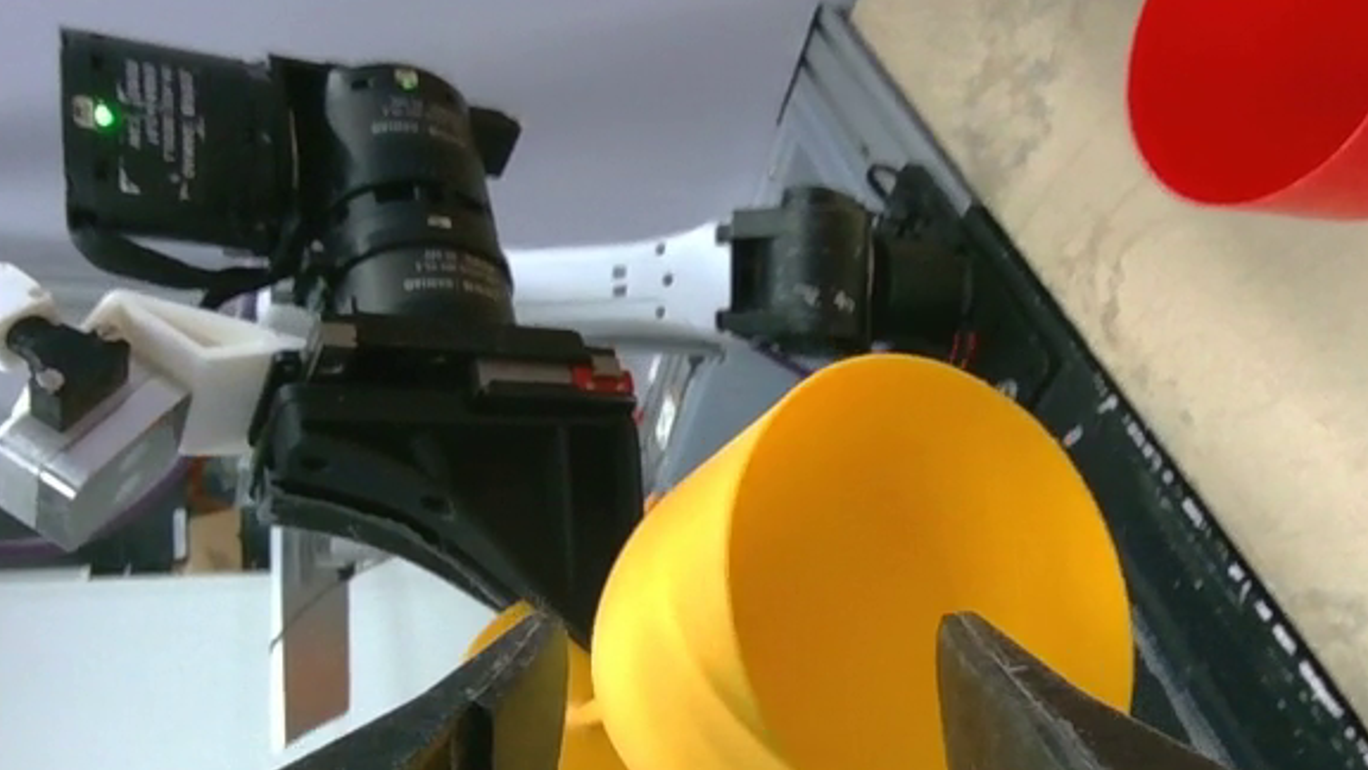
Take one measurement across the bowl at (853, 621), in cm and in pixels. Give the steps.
Physical span ≈ 9.4 cm
Edges: (602, 596), (1131, 623)
Span in the image = sqrt((1131 - 602)^2 + (623 - 596)^2) = 530 px
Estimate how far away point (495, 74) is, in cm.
73.5
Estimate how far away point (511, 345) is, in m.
0.29
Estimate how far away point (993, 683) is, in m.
0.11
